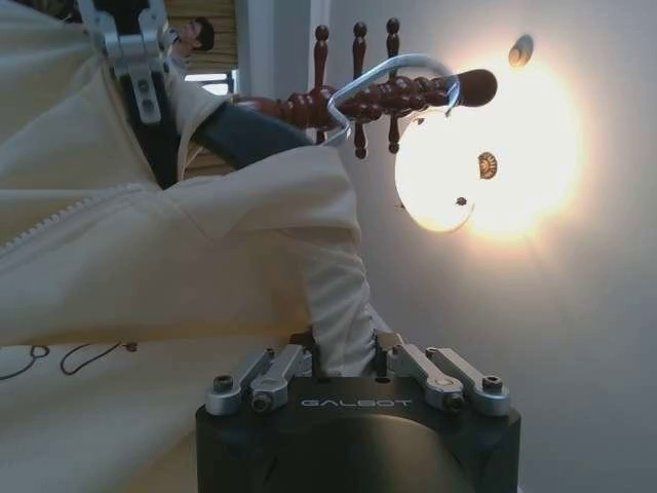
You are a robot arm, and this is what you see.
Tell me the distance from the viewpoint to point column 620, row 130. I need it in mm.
999 mm

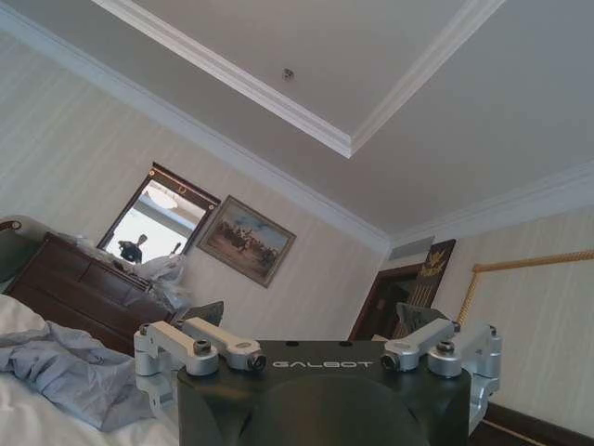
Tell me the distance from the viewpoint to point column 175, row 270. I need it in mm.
2939 mm

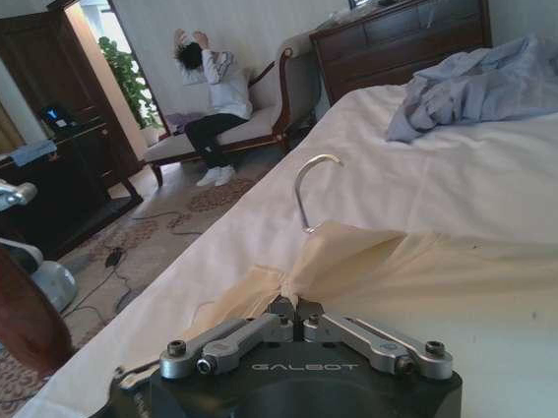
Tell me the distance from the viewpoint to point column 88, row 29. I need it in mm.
4503 mm

